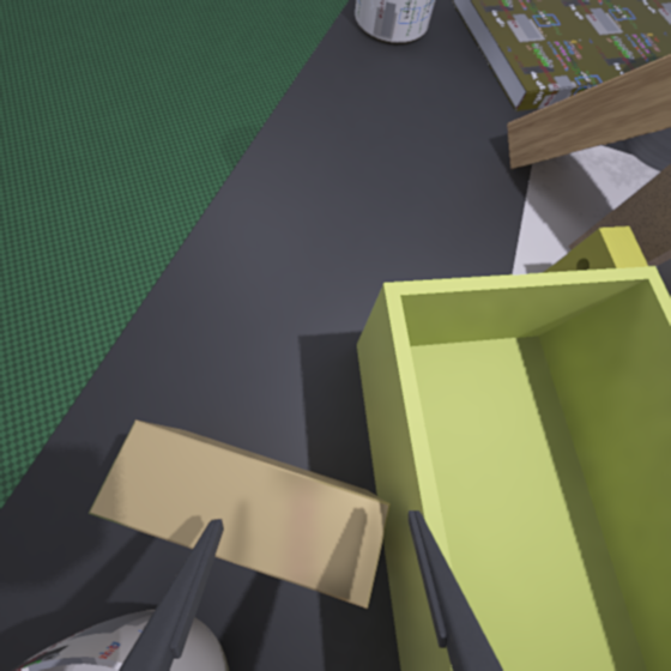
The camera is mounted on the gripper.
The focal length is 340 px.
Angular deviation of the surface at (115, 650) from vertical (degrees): 2
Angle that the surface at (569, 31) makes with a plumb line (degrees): 90
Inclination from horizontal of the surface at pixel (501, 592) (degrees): 0
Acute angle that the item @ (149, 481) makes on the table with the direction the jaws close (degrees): 19
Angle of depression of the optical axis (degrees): 70
